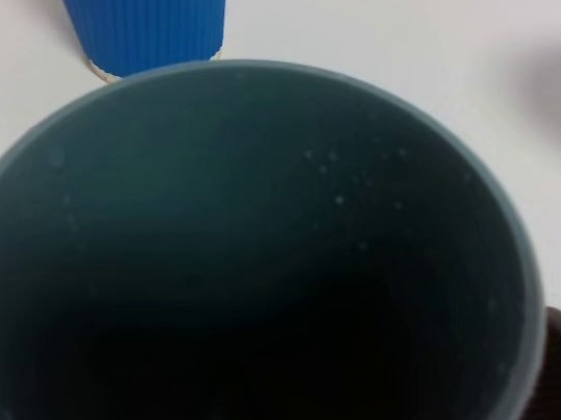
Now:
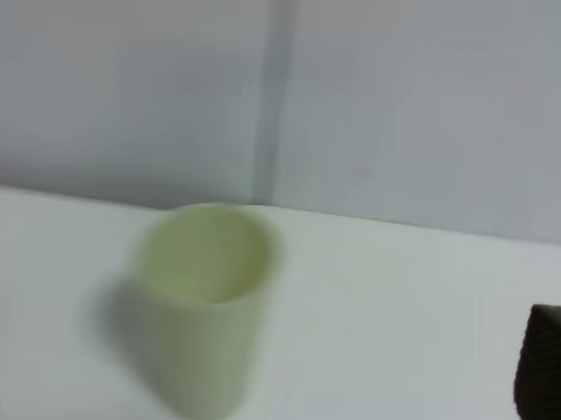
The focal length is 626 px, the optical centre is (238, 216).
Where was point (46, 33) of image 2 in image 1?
out of view
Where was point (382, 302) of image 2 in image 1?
out of view
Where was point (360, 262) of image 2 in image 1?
out of view
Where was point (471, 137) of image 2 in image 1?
out of view
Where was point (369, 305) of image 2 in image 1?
out of view
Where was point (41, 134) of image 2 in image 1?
out of view
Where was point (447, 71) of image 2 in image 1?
out of view
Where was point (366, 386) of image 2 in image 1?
out of view
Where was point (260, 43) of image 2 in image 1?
out of view
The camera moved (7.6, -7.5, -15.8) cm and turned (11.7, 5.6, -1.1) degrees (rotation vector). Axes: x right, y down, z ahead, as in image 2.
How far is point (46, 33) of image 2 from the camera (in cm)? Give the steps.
In image 1: out of view, so can't triangulate
Depth by eye ≈ 48.0 cm
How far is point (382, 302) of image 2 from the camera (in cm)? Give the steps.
In image 1: out of view, so can't triangulate
Depth by eye ≈ 43.0 cm
